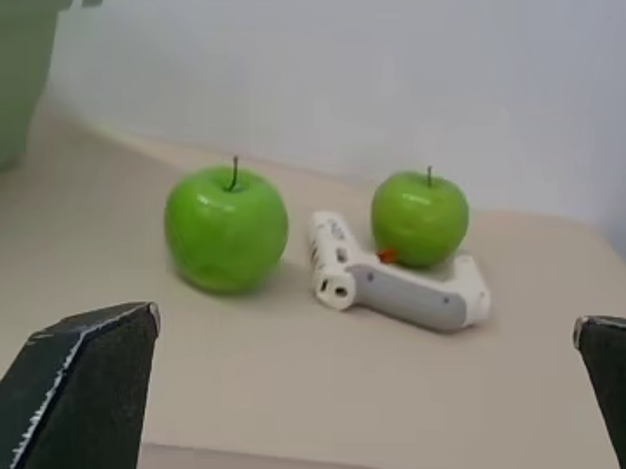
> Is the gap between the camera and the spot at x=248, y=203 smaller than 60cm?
yes
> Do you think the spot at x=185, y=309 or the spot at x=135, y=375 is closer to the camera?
the spot at x=135, y=375
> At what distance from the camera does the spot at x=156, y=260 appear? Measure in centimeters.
43.0cm
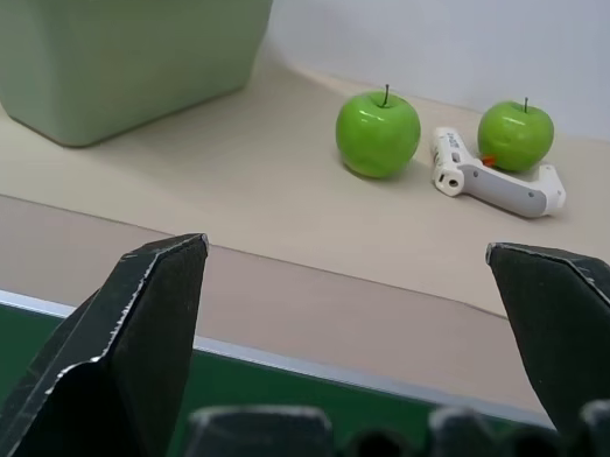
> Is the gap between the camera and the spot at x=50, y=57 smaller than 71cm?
yes
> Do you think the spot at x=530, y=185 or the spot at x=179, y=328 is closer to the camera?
the spot at x=179, y=328
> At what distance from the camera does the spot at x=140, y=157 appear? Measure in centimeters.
37.3cm
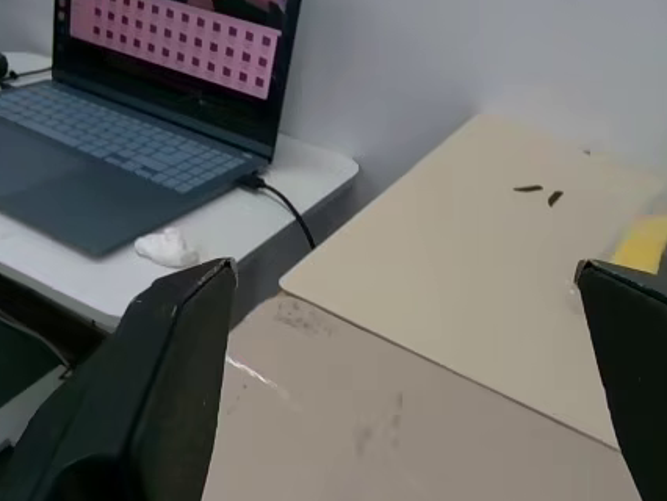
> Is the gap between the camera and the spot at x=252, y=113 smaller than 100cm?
yes
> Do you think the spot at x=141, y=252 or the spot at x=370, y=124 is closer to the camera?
the spot at x=141, y=252
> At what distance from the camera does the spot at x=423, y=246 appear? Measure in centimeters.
41.6cm
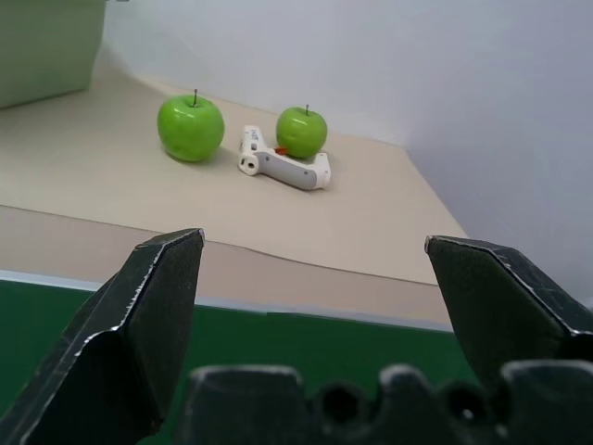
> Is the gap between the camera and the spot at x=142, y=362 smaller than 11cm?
yes
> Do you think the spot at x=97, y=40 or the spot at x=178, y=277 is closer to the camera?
the spot at x=178, y=277
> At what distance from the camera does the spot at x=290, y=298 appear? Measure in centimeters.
31.1cm
